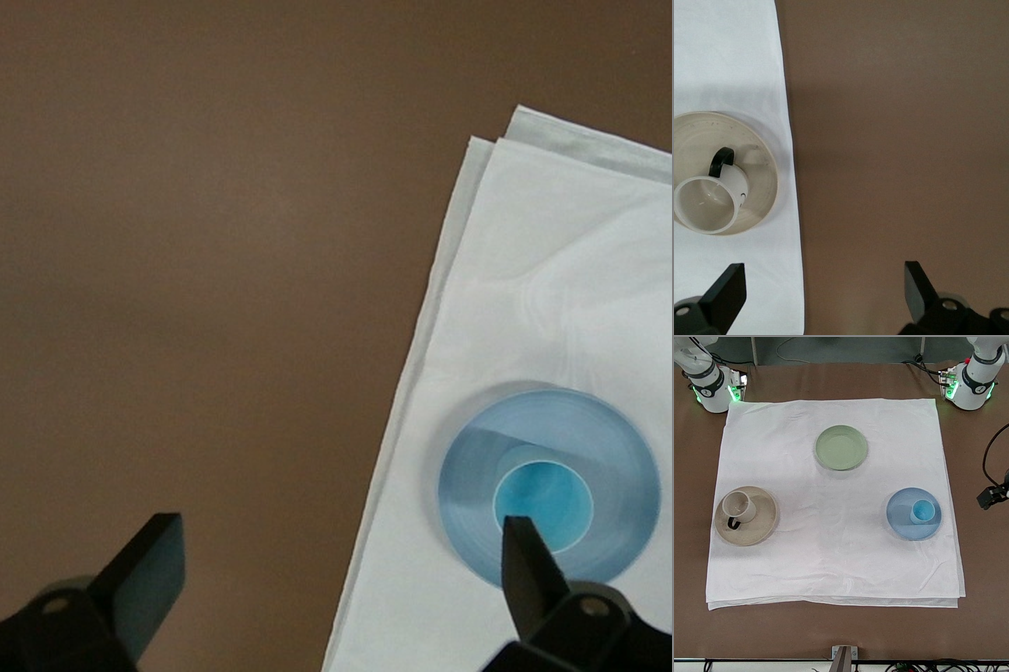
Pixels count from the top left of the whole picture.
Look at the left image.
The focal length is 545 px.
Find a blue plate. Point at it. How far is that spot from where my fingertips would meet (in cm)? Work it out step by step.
Where the fingertips would meet: at (342, 547), depth ≈ 16.4 cm
Blue plate: at (624, 455), depth ≈ 49.0 cm
Forward = object depth - fingertip depth = 49.0 - 16.4 = 32.6 cm
Right of the fingertips ≈ 23.5 cm
Down from the fingertips ≈ 4.1 cm
Straight-line distance = sqrt(forward^2 + right^2 + down^2) = sqrt(32.6^2 + 23.5^2 + 4.1^2) = 40.4 cm
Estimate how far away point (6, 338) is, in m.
0.547
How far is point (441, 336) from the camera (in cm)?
50.3
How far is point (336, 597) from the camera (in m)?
0.541
